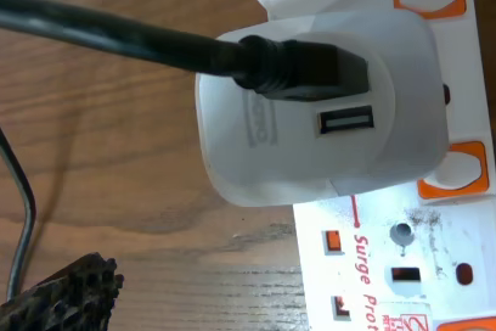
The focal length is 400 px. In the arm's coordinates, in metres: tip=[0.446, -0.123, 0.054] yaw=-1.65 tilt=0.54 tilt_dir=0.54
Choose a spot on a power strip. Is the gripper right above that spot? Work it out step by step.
Power strip: pixel (403, 242)
Where the gripper would land: (331, 237)
Offset right in the image ≈ 0.023 m
Offset up in the image ≈ 0.001 m
Image right, in the arm's axes = (cos(yaw), sin(yaw)) = (cos(-1.65), sin(-1.65)) = (-0.079, -0.997)
Image up, in the arm's axes = (-sin(yaw), cos(yaw)) = (0.997, -0.079)
Move = offset right · image right + offset up · image up = 0.023 · (-0.079, -0.997) + 0.001 · (0.997, -0.079) = (-0.001, -0.023) m
New position = tip + move = (0.446, -0.123) + (-0.001, -0.023) = (0.445, -0.146) m
Distance to move = √((-0.001)² + (-0.023)²) = 0.023 m
Lined up (within 0.02 m)? 0.023 ≥ 0.02, so no
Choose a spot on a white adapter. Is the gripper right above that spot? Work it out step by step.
White adapter: pixel (292, 152)
Where the gripper would land: (331, 237)
Offset right in the image ≈ -0.001 m
Offset up in the image ≈ 0.030 m
Image right, in the arm's axes = (cos(yaw), sin(yaw)) = (cos(-1.65), sin(-1.65)) = (-0.079, -0.997)
Image up, in the arm's axes = (-sin(yaw), cos(yaw)) = (0.997, -0.079)
Move = offset right · image right + offset up · image up = -0.001 · (-0.079, -0.997) + 0.030 · (0.997, -0.079) = (0.030, -0.001) m
New position = tip + move = (0.446, -0.123) + (0.030, -0.001) = (0.476, -0.124) m
Distance to move = √(0.030² + (-0.001)²) = 0.030 m
Lined up (within 0.02 m)? 0.030 ≥ 0.02, so no
